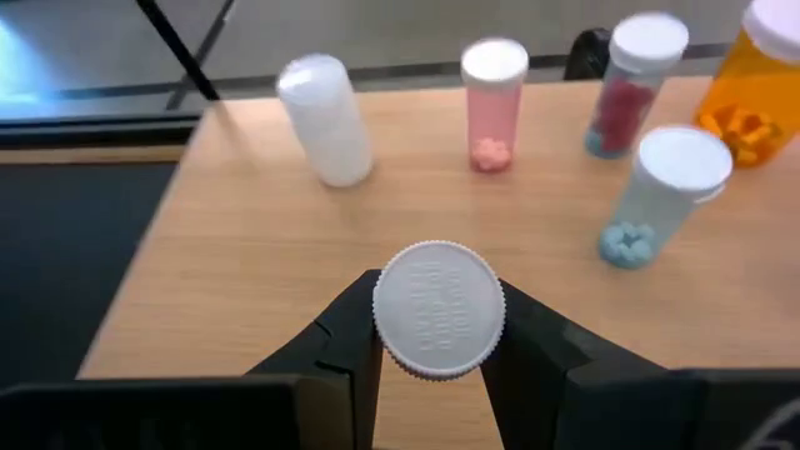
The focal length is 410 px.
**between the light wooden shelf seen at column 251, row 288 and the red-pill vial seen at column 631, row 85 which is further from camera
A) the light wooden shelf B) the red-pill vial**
A

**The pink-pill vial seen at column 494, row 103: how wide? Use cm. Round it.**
2 cm

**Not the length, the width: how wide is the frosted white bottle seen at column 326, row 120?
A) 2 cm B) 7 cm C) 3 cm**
C

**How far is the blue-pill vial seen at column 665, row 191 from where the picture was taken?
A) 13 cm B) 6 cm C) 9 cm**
A

